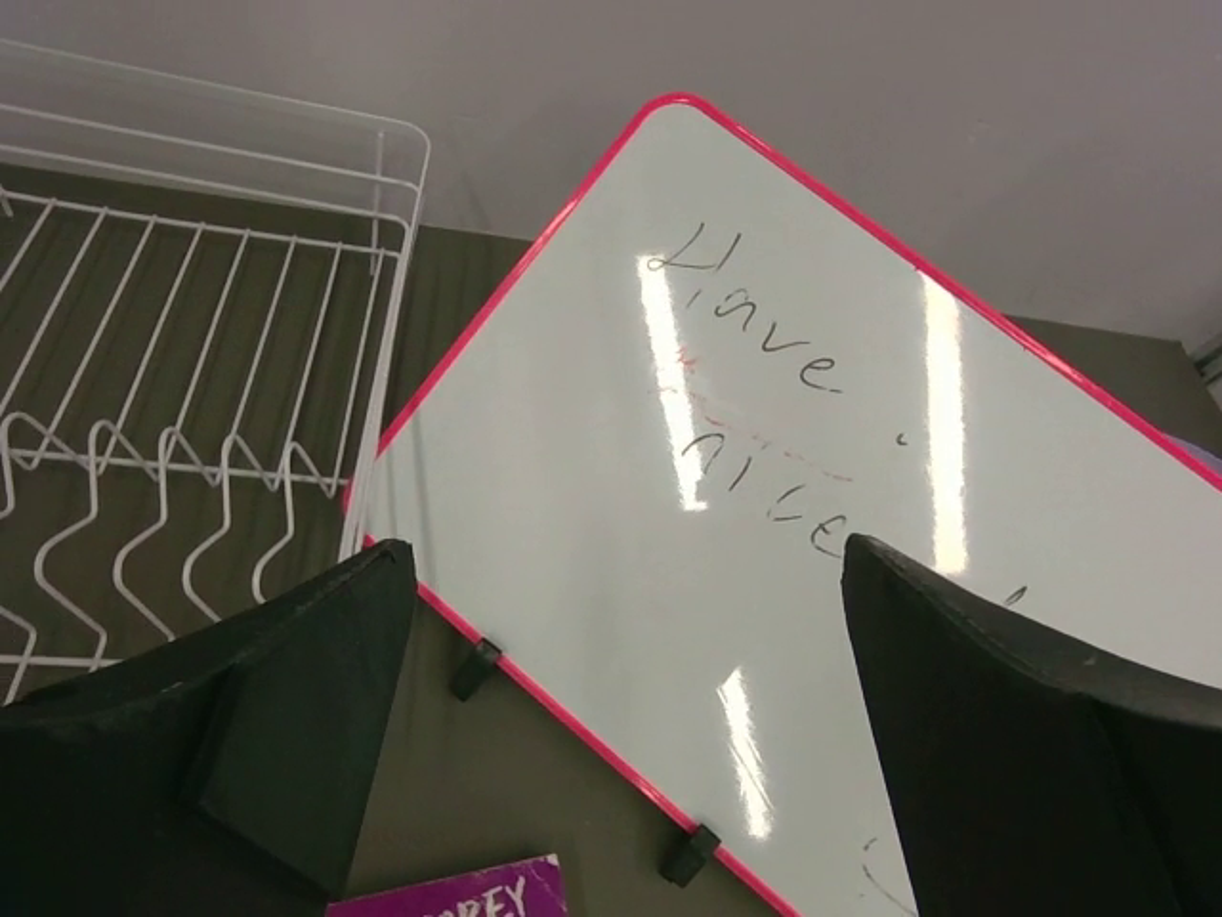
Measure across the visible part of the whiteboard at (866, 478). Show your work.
Actual span ≈ 29.7 cm
Opposite edges: (628, 776), (997, 315)
Span in pixels = sqrt((997 - 628)^2 + (776 - 315)^2) = 590 px
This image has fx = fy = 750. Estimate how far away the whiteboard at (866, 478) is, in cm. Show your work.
Distance from the camera = focal length * actual span / span in pixels = 750 * 29.7 / 590 = 37.8 cm
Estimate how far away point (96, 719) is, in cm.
6.2
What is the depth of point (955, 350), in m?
0.368
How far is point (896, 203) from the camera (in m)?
0.595
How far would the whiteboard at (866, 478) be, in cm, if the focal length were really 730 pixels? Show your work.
Distance from the camera = focal length * actual span / span in pixels = 730 * 29.7 / 590 = 36.7 cm
